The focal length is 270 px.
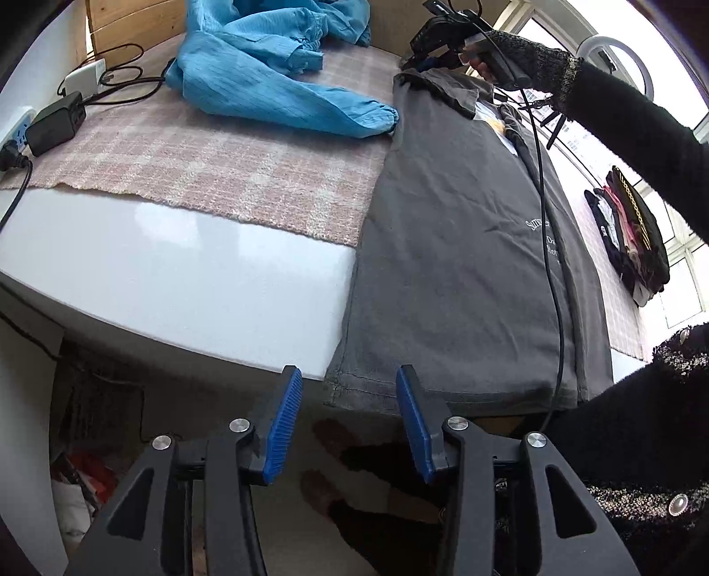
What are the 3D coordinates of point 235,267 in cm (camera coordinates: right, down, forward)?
(-6.3, -1.7, 13.8)

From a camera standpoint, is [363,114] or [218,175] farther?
[363,114]

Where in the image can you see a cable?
[544,221]

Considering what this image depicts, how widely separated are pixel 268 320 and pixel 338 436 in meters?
0.874

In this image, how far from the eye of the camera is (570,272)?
24.1 centimetres

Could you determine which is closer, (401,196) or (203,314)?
(203,314)

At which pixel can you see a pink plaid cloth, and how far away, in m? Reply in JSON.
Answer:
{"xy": [212, 163], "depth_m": 0.157}

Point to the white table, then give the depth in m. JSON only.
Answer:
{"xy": [168, 275], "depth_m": 0.124}

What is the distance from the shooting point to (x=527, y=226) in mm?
245

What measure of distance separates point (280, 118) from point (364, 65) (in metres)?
0.278

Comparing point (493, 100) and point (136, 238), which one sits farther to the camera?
point (493, 100)

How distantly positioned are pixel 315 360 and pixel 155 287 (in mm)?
95

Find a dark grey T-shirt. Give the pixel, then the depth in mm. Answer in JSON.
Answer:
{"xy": [465, 247], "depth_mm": 192}

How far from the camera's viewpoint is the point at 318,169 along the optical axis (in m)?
0.183

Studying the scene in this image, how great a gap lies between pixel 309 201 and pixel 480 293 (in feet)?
0.439

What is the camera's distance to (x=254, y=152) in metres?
0.171

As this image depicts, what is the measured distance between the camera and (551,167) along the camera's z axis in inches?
14.50

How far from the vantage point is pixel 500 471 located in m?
0.059

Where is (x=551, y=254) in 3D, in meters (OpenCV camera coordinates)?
(0.231, -0.051, 0.249)

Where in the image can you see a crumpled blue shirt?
(275, 66)

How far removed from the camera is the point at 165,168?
14.4cm

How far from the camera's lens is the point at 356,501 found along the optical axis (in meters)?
0.780
